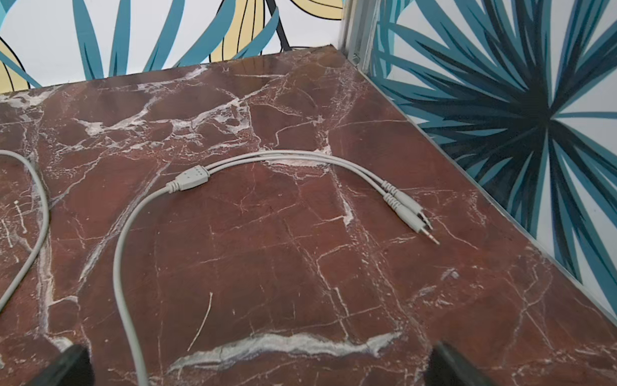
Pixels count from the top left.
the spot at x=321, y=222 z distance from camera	0.259 m
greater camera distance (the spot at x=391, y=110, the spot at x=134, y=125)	the spot at x=391, y=110
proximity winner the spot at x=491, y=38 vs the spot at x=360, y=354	the spot at x=360, y=354
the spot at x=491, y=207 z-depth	0.288 m
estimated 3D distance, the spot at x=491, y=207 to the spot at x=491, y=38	0.146 m
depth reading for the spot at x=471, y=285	0.240 m
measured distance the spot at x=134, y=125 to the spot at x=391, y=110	0.263 m
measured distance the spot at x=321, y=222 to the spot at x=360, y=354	0.087 m
